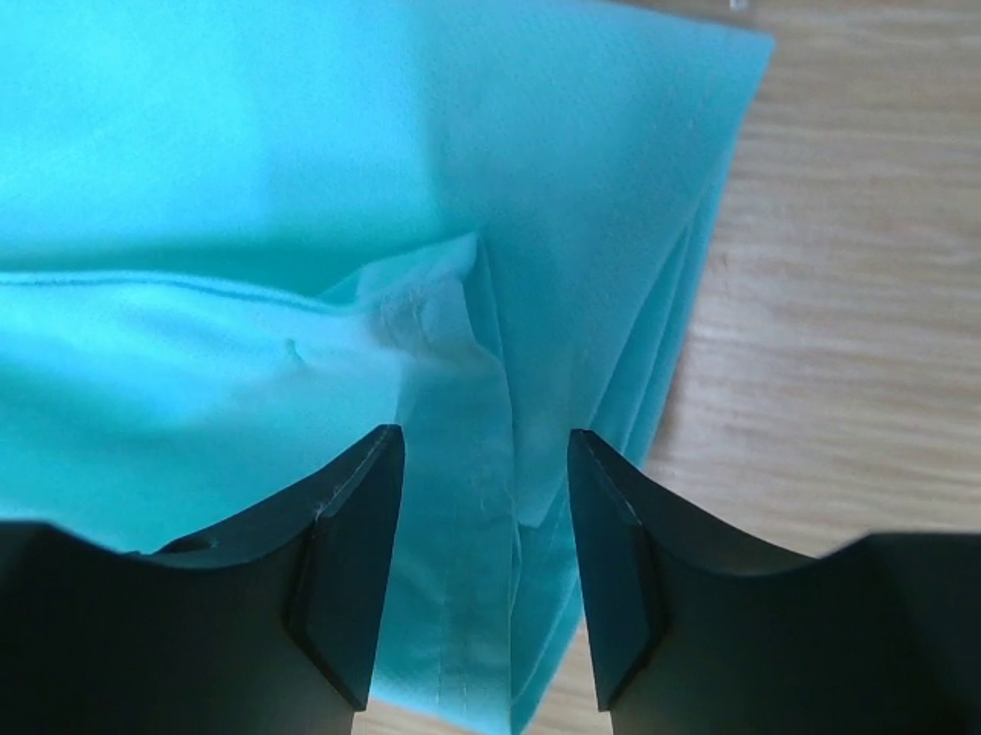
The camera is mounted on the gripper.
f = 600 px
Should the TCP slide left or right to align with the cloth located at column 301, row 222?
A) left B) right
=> A)
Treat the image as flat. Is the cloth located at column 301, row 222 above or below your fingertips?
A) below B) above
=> B)
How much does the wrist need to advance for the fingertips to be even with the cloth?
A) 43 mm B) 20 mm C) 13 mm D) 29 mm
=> A)
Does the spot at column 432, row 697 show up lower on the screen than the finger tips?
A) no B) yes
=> B)
